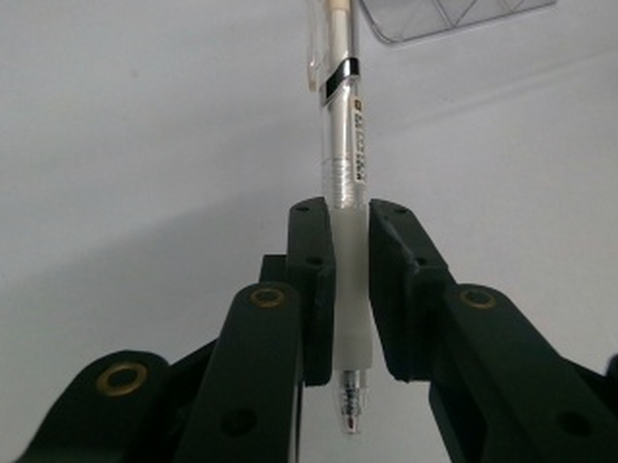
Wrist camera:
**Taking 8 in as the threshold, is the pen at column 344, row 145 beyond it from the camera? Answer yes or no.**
no

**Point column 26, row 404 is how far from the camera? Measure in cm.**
Looks like 13.3 cm.

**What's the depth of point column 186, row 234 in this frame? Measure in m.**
Depth: 0.157 m.

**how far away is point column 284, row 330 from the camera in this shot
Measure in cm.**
About 6.6 cm from the camera.

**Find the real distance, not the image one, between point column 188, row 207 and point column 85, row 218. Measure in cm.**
3.5 cm or so.

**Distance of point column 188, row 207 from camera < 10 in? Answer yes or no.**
yes

